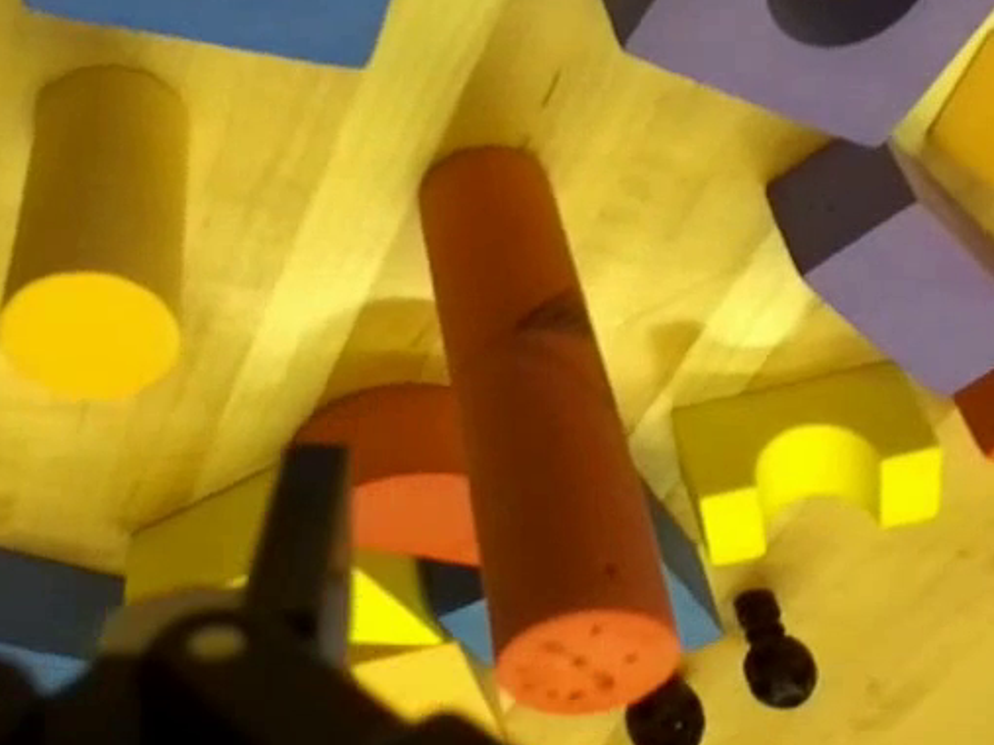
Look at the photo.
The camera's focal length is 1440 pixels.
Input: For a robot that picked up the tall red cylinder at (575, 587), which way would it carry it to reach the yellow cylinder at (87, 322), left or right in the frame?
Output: Left
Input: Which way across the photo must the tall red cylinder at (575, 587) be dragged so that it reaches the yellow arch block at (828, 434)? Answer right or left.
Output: Right
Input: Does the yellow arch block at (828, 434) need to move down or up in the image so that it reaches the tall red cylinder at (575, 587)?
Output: Down
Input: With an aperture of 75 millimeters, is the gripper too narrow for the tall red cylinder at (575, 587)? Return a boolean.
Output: False
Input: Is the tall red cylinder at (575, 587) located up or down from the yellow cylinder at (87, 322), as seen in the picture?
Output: Down
